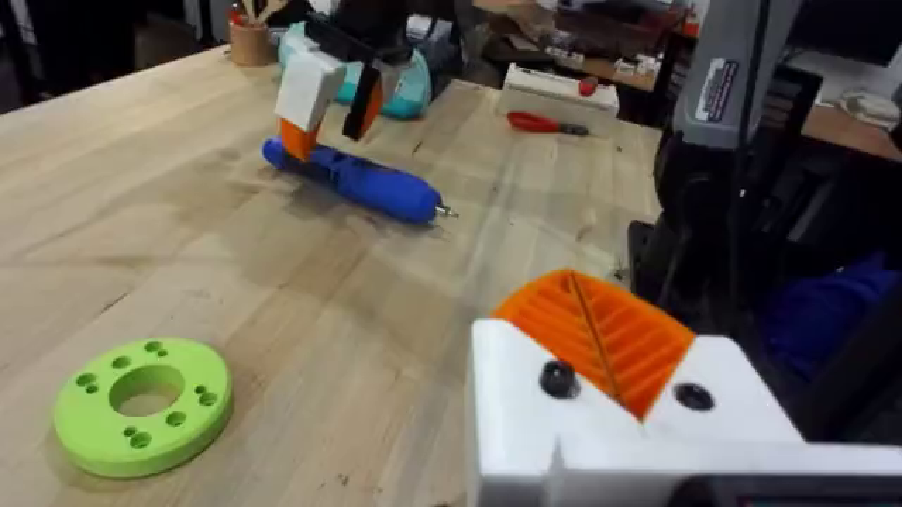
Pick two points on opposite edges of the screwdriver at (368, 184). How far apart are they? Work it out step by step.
True size ≈ 22.2 cm
Opposite edges: (262, 149), (457, 214)
Size in pixels = √((457 - 262)² + (214 - 149)²) = 206 px
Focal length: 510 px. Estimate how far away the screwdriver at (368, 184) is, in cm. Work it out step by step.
Distance from the camera = focal length × true size / size in pixels = 510 × 22.2 / 206 = 55.0 cm
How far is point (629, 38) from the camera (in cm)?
165.3
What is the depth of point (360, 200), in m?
0.518
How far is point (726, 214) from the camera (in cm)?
40.8
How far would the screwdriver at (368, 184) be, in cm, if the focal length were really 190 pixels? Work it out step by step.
Distance from the camera = focal length × true size / size in pixels = 190 × 22.2 / 206 = 20.5 cm
